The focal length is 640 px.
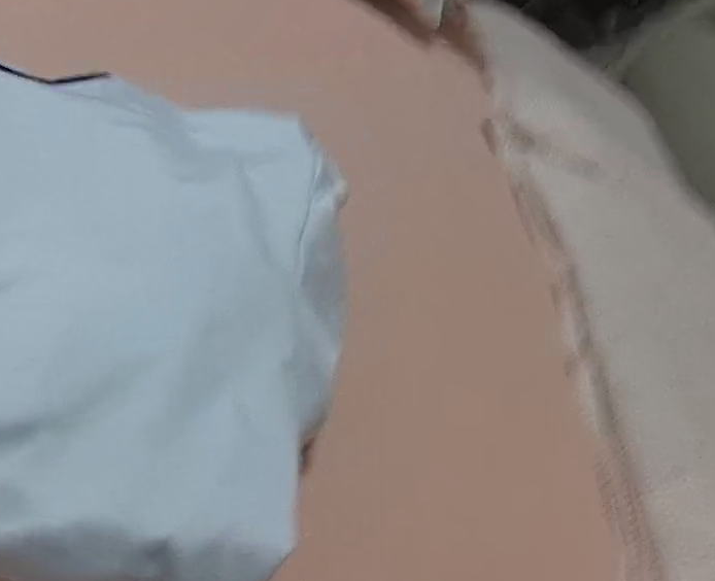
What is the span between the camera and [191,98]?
0.354m

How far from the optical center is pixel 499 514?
0.920ft

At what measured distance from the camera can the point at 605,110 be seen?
0.920 m

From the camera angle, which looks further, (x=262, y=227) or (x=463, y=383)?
(x=463, y=383)

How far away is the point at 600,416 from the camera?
380mm

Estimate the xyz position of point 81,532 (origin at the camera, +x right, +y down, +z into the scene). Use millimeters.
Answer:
(-63, 55, 130)

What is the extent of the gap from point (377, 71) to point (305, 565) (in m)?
0.473

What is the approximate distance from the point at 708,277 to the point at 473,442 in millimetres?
450

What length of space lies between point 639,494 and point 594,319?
0.149 metres

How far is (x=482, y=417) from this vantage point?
1.042 ft

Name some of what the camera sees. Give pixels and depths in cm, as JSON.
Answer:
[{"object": "bed", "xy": [457, 353], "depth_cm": 34.0}, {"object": "beige blanket", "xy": [705, 436], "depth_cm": 37.2}]

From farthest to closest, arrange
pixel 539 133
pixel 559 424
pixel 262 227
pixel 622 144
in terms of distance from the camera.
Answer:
pixel 622 144 → pixel 539 133 → pixel 559 424 → pixel 262 227

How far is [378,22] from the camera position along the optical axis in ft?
2.274

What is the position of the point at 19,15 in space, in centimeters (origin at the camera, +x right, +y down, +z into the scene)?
(-18.8, -17.8, 32.5)

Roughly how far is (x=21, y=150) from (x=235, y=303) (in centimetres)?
9.2

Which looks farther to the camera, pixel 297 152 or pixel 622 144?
pixel 622 144

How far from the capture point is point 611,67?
4.499 feet

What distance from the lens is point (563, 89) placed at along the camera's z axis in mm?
856
